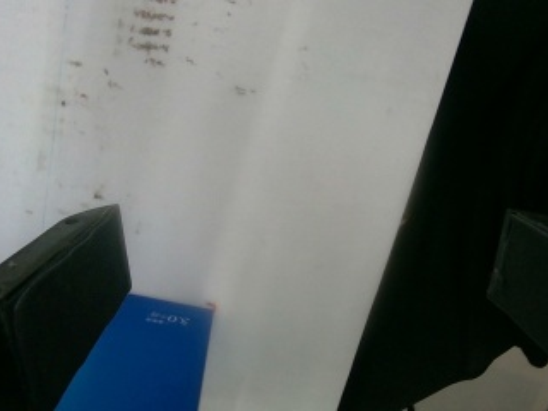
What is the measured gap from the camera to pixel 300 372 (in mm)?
360

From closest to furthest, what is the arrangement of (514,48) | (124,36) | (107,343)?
(107,343) → (124,36) → (514,48)

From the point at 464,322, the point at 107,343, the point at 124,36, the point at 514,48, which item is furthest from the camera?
the point at 464,322

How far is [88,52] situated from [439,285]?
423mm

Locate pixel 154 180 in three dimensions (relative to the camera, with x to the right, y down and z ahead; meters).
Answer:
(-0.098, -0.020, 0.306)

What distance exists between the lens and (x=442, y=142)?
0.369 m

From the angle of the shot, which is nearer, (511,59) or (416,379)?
(511,59)

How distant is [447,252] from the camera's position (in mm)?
424

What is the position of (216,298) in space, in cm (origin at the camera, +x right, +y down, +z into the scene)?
(-5.2, 8.4, 33.5)

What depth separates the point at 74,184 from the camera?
30.2cm

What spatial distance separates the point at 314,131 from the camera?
308 millimetres

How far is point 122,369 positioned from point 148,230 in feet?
0.377

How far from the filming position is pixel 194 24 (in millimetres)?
282

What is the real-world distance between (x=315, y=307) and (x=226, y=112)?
0.192m

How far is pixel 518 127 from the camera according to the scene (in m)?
0.399

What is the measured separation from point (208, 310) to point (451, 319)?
295mm

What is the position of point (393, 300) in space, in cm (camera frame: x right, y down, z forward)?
(13.9, 11.2, 43.6)

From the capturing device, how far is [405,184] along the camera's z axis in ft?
1.069

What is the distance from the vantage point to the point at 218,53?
0.944 ft

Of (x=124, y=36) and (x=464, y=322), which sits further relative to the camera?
(x=464, y=322)

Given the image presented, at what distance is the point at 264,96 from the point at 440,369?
1.309 ft

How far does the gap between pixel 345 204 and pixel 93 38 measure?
0.239 metres
